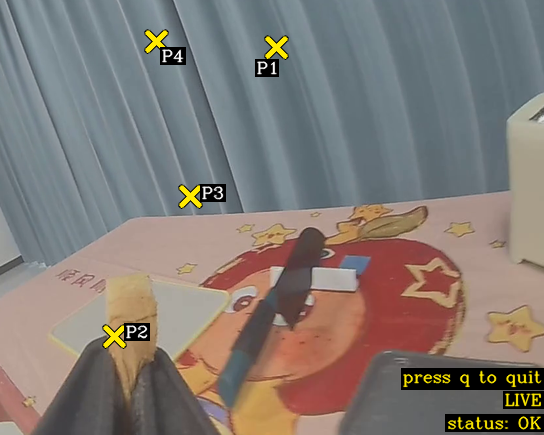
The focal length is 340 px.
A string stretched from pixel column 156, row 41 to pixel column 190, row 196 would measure 67.6 centimetres.
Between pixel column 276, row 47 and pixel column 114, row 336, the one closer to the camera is pixel column 114, row 336.
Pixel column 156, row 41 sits 117.7 centimetres from the camera.
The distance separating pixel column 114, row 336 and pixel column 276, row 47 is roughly 116.4 centimetres.
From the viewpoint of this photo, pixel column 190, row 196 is 146.9 centimetres away.
